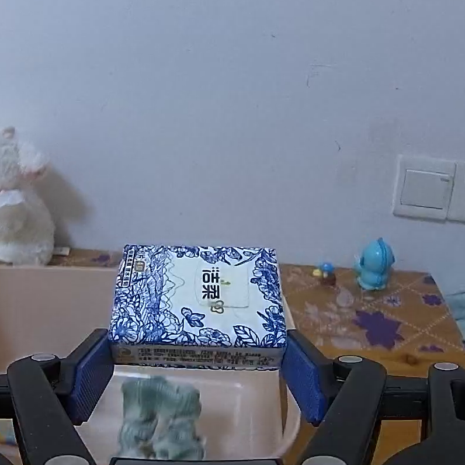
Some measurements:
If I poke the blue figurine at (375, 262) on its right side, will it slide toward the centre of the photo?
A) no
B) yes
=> B
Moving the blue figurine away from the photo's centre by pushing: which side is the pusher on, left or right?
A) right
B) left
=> B
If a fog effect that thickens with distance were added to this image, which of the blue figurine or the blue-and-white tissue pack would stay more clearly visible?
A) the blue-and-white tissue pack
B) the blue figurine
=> A
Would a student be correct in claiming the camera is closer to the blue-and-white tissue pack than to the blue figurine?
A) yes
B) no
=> A
